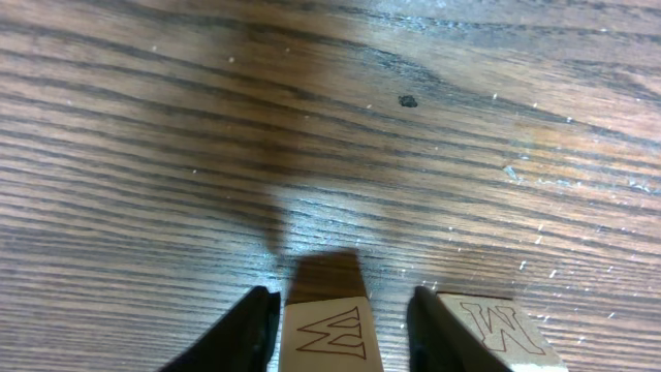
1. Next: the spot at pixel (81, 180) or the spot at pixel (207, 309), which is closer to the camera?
the spot at pixel (81, 180)
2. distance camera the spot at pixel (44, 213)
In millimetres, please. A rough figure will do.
100 mm
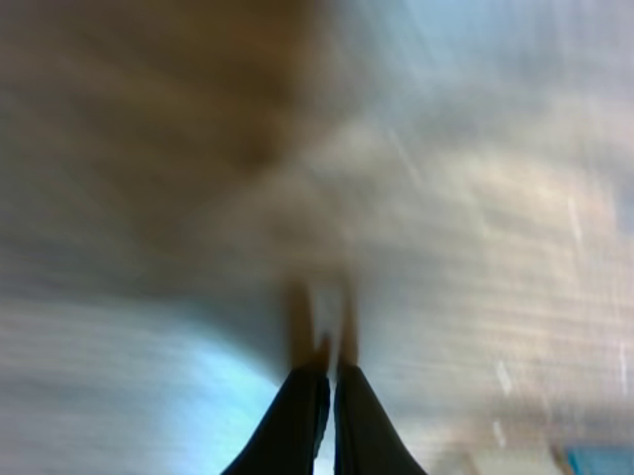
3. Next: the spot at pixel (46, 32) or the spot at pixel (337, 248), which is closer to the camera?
the spot at pixel (46, 32)
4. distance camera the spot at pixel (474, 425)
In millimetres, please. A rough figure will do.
113 mm
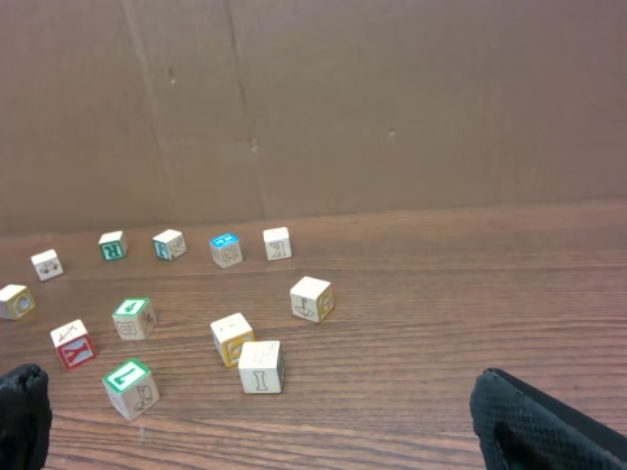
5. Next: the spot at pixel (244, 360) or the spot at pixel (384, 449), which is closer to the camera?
the spot at pixel (384, 449)
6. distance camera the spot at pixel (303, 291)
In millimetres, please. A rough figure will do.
410 mm
